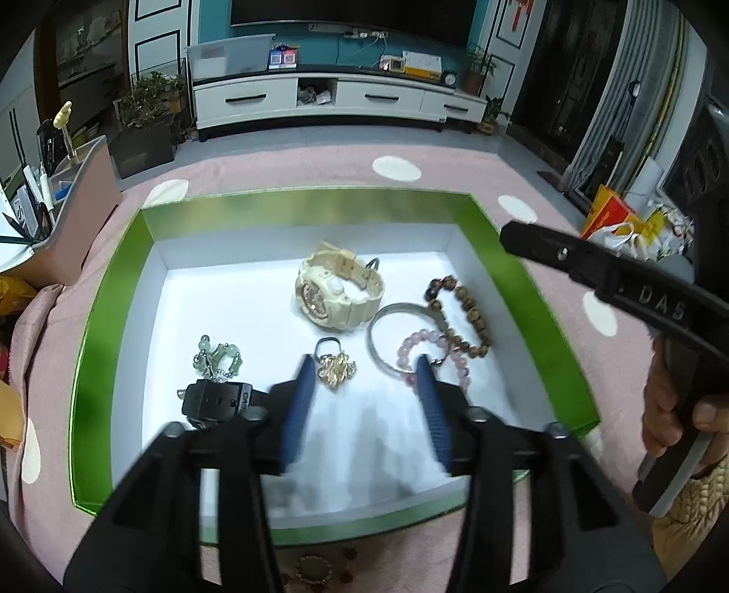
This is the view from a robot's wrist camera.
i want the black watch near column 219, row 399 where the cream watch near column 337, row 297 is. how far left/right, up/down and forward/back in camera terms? Right by 1.9 inches, up by 1.8 inches, forward by 2.7 inches.
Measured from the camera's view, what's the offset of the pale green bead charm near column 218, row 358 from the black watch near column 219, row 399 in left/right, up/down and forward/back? Left by 1.4 inches, up by 0.1 inches, forward by 2.5 inches.
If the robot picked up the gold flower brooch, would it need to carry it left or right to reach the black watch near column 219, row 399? Left.
